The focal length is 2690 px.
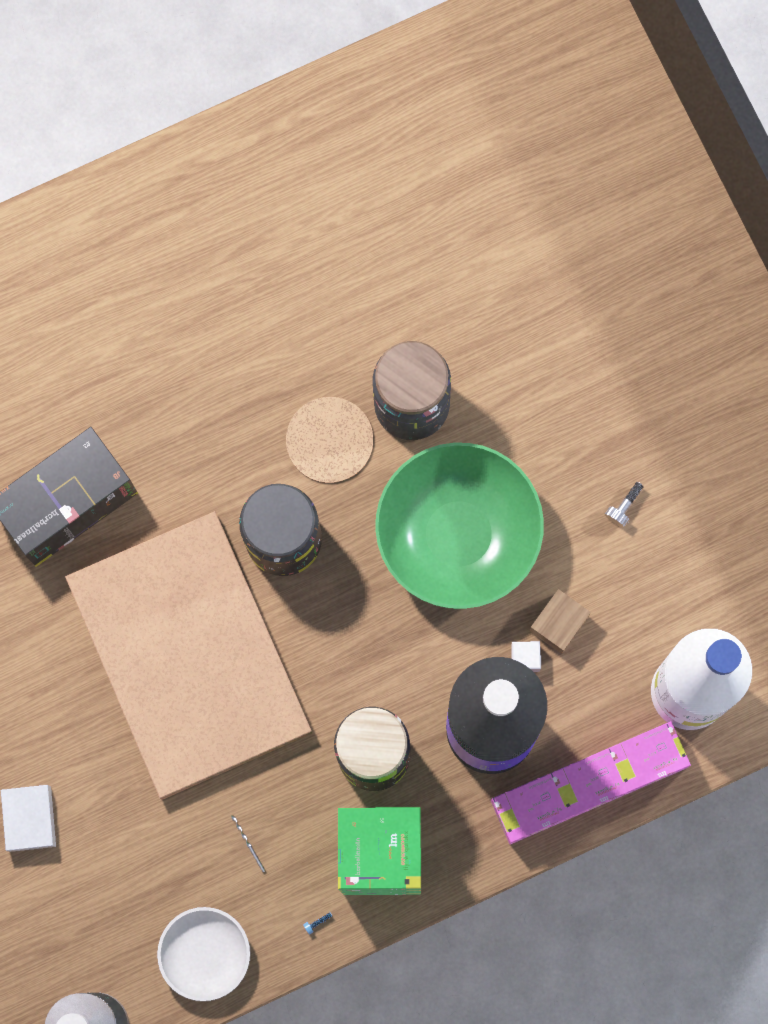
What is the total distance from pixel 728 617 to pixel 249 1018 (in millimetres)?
989

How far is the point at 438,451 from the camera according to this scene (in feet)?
8.61

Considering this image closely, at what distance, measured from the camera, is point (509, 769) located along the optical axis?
2.61 metres

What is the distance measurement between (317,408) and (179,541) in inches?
7.58

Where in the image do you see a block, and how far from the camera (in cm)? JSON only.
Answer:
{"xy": [28, 818], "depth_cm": 259.4}

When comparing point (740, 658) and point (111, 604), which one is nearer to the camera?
point (740, 658)

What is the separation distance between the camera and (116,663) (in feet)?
8.60

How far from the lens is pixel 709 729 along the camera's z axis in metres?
2.63

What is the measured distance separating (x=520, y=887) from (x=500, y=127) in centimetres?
105.2

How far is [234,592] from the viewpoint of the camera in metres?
2.63

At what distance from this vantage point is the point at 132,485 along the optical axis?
8.610 ft

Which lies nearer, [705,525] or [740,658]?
[740,658]

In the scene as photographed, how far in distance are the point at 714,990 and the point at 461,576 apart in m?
0.91

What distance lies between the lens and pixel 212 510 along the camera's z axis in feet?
8.75

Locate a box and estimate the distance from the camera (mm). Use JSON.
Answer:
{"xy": [188, 655], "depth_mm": 2621}

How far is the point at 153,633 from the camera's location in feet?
8.61

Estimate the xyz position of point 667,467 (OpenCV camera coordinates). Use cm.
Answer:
(28.1, -4.4, 267.0)

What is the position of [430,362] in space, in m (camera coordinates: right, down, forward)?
(0.044, -0.142, 2.558)
